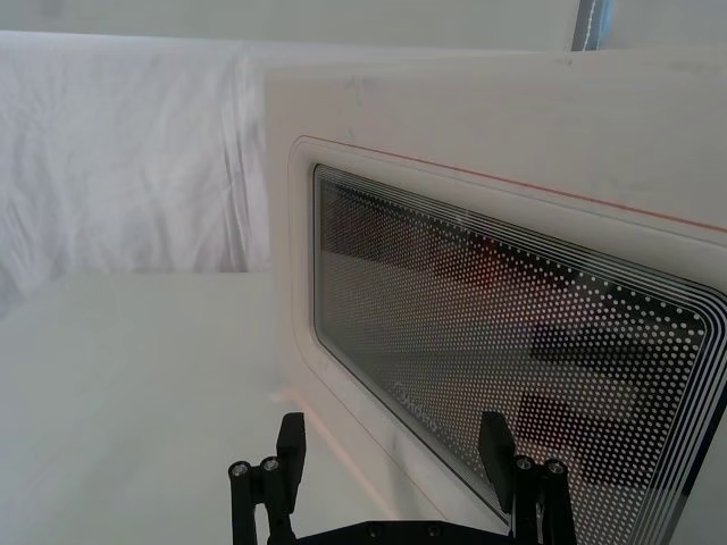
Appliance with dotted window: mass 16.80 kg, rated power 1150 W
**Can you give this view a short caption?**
A robot gripper faces a pale appliance with a dark, dotted window.

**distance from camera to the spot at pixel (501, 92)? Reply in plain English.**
In this image, the depth of the spot at pixel (501, 92) is roughly 16.0 cm.

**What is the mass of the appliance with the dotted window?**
The appliance has a mass of 16.80 kg.

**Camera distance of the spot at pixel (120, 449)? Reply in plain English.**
In this image, the depth of the spot at pixel (120, 449) is roughly 33.6 cm.

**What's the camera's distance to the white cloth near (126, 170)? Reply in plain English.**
The distance from the camera to the white cloth near (126, 170) is 63.9 cm.

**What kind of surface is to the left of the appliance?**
It's a plain, smooth, pale surface with a white cloth hanging behind it.

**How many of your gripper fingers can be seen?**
Two of my gripper fingers can be seen.

